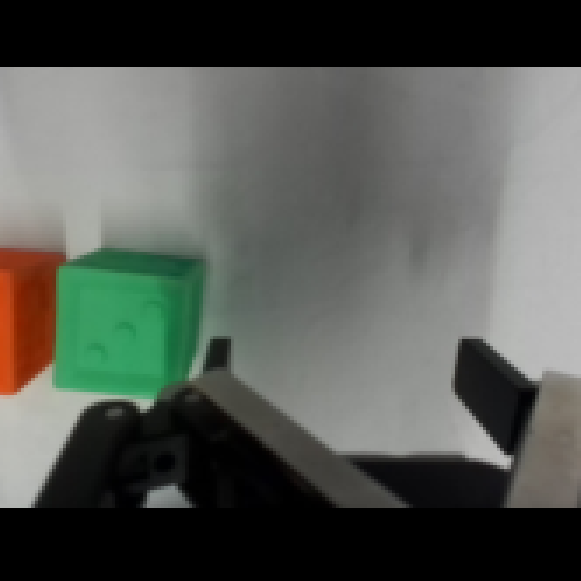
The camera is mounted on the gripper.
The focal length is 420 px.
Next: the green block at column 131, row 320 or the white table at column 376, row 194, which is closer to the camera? green block
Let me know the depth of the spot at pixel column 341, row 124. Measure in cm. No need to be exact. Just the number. 20
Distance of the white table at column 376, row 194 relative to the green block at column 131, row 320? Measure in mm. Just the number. 129
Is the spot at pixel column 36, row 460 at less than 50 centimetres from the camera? Yes
